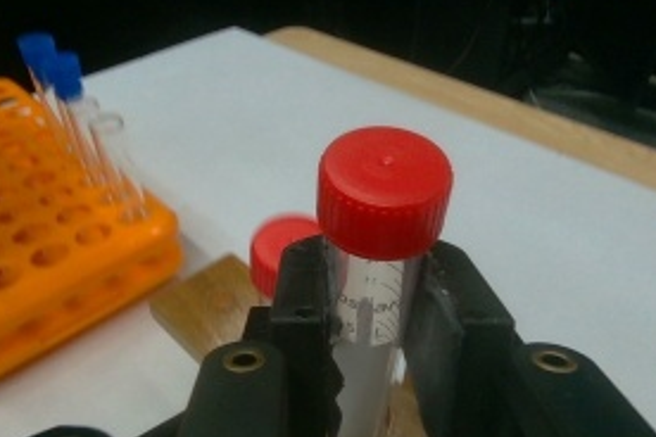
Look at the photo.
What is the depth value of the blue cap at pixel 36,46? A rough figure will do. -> ~10 inches
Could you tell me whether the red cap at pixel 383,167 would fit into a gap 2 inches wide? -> Yes
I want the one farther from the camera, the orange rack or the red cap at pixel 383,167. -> The orange rack
